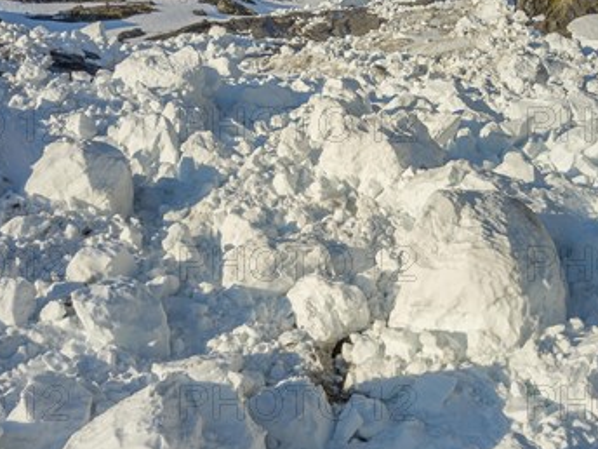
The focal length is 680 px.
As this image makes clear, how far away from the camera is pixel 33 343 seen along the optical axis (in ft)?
19.7

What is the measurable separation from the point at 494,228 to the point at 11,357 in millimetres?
4242

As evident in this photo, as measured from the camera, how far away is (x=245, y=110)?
10.2 meters

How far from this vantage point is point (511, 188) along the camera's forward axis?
7.39 m

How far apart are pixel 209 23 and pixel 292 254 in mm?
26664

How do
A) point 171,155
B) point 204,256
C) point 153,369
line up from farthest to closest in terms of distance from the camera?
point 171,155 > point 204,256 > point 153,369

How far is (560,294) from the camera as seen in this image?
19.1 ft

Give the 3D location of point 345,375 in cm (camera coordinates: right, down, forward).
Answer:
(40, 130, 590)

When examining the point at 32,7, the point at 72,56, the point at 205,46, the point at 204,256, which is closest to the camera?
the point at 204,256

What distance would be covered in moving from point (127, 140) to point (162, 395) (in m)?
5.30

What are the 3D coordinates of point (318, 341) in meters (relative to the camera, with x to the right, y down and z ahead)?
(0.18, 1.04, 6.06)

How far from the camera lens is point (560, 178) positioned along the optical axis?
25.8ft

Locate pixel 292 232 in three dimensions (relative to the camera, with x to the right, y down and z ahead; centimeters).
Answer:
(-6, 8, 717)

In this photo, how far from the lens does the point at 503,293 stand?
5.59 m

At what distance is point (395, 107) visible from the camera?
1015 cm

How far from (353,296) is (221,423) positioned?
1.94m

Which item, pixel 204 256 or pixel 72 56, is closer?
pixel 204 256

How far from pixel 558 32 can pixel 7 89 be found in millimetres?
16599

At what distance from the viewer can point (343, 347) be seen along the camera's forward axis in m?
6.07

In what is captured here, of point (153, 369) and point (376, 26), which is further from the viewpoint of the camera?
point (376, 26)

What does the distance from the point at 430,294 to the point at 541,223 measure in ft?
4.51

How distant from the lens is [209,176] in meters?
8.35

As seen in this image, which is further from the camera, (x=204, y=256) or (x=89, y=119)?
(x=89, y=119)
